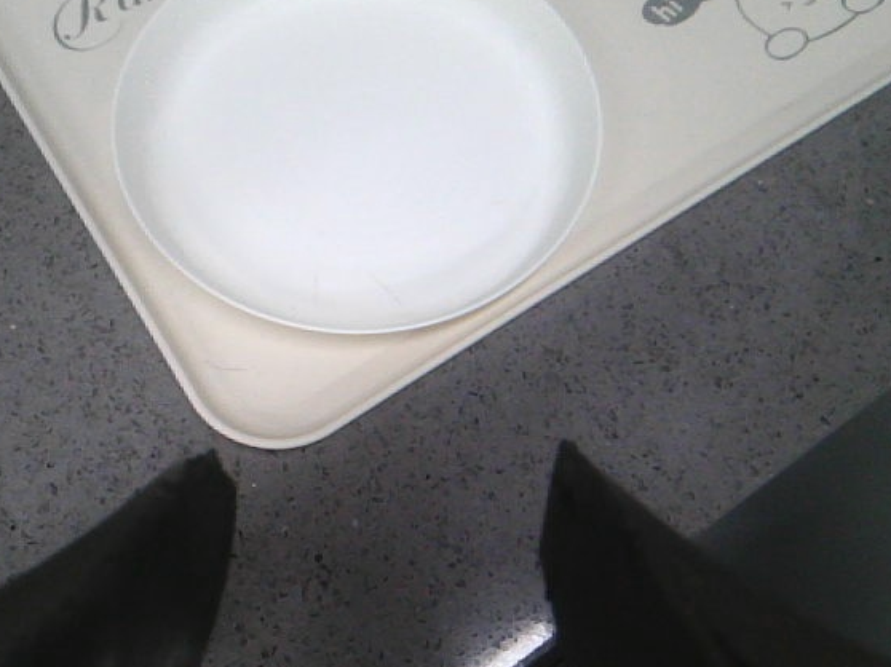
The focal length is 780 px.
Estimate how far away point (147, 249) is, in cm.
29.5
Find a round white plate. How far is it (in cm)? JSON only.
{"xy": [353, 160], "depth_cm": 31.2}
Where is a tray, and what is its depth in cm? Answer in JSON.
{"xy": [712, 77], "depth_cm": 33.2}
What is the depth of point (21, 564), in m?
0.254
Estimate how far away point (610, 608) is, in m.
0.095
